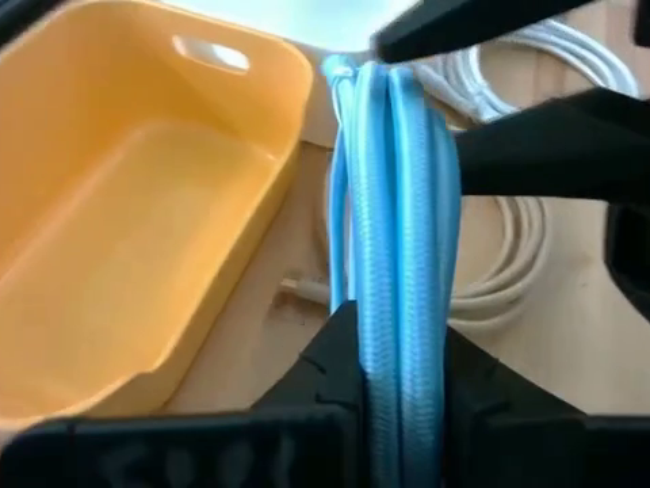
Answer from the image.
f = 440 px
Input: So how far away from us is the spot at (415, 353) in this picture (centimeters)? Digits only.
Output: 7.2
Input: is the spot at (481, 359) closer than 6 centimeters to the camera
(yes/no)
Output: No.
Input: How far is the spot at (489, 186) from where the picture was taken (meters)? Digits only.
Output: 0.100
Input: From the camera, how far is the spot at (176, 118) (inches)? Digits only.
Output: 11.8
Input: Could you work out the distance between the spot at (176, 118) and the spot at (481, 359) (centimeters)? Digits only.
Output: 27.9
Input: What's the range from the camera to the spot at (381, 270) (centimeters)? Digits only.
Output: 7.7
